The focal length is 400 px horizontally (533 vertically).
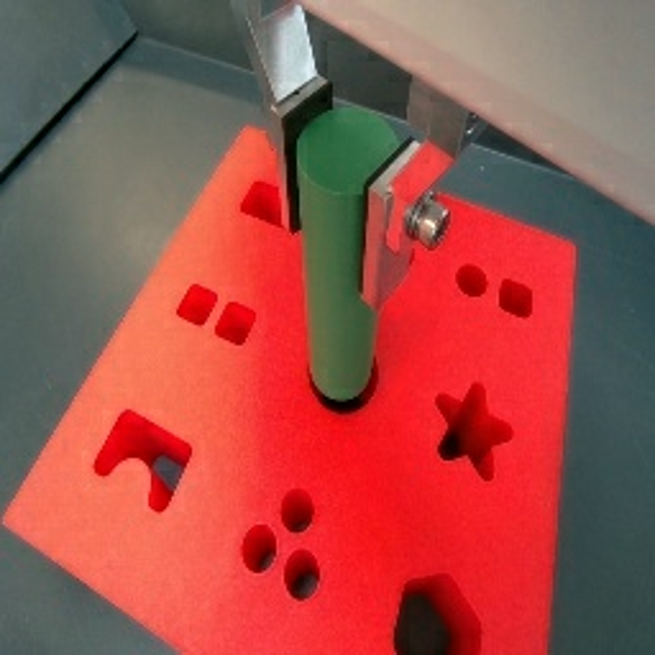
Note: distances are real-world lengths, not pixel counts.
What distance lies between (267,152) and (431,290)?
13.3cm

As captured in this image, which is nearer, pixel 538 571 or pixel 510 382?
pixel 538 571

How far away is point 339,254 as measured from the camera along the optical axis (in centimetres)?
13.1

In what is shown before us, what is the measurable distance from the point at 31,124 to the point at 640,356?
0.500 metres

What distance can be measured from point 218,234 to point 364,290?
5.41 inches

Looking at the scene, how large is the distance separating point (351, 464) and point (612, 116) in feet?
0.482

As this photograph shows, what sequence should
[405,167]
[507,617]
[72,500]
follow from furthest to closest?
[72,500], [507,617], [405,167]

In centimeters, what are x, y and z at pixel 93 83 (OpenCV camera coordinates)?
(-22.4, -18.1, 39.0)

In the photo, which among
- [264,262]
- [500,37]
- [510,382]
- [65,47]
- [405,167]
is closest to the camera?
[500,37]

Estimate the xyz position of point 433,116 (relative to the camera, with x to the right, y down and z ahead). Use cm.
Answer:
(2.8, -3.9, 9.8)

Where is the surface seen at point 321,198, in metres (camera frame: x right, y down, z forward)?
(0.000, -0.029, 0.119)

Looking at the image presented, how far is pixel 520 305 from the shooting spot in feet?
0.764

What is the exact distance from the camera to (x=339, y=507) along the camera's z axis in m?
0.177

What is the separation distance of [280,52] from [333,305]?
0.066 meters

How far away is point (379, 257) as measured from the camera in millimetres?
122

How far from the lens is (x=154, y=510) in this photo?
179 millimetres

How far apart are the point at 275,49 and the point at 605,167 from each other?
9.1 cm

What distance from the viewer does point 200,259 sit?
0.774 feet

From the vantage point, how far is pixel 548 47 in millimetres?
62

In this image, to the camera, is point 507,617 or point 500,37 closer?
point 500,37

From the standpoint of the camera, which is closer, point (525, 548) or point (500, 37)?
point (500, 37)

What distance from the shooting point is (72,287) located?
0.943 feet

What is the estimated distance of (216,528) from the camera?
173mm
